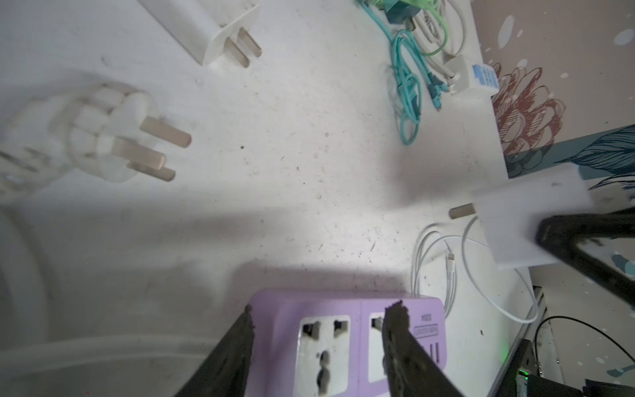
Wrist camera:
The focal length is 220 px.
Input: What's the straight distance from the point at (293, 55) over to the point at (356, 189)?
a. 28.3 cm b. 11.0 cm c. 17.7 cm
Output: b
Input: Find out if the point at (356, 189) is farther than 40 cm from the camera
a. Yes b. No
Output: b
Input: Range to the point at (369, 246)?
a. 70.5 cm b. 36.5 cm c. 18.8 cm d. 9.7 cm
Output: c
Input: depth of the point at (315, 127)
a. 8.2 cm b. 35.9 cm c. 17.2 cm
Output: c
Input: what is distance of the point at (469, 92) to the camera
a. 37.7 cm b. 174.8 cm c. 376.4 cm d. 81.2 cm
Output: a
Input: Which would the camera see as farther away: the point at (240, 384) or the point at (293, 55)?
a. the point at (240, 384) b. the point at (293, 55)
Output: b
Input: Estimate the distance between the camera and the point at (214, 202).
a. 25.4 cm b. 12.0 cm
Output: b
